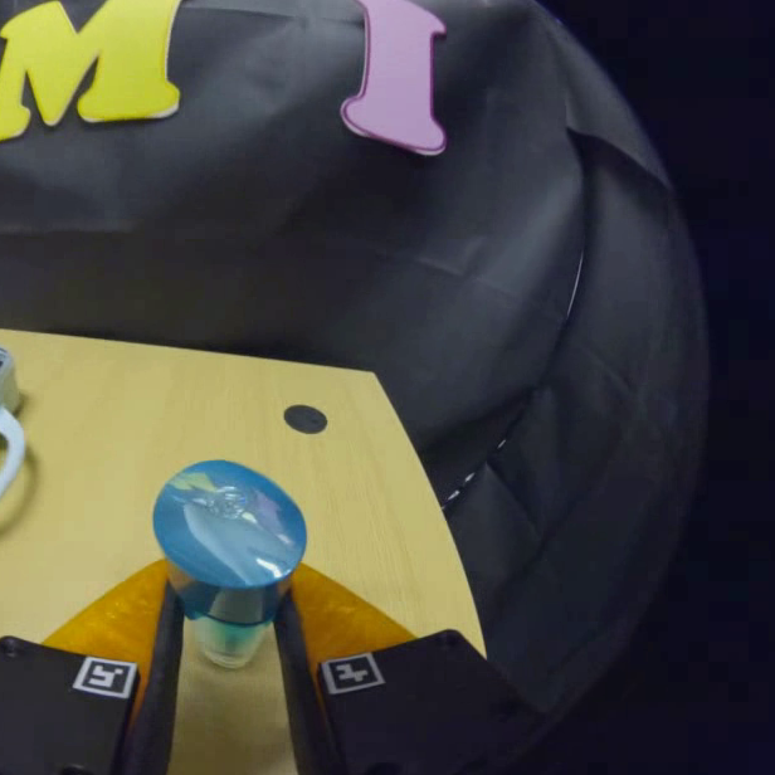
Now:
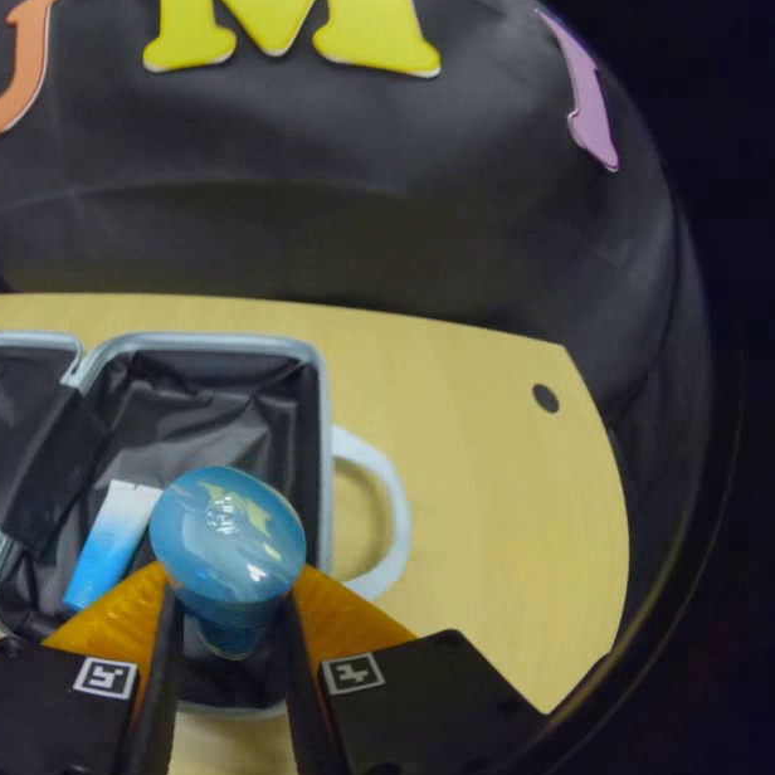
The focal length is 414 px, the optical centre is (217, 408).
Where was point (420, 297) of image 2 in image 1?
[169, 338]
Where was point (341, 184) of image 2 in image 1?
[88, 233]
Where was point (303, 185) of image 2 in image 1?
[59, 236]
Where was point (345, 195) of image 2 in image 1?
[91, 244]
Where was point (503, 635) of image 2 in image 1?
hidden
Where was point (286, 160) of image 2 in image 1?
[46, 215]
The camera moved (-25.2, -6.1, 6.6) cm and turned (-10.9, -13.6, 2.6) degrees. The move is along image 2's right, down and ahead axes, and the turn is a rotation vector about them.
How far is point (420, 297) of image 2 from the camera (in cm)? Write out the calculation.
Same point in image 1: (169, 338)
Lens distortion: too large to triangulate
Depth ~ 57.8 cm
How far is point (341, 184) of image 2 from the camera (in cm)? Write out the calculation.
Same point in image 1: (88, 233)
Lens distortion: too large to triangulate
Depth ~ 46.5 cm
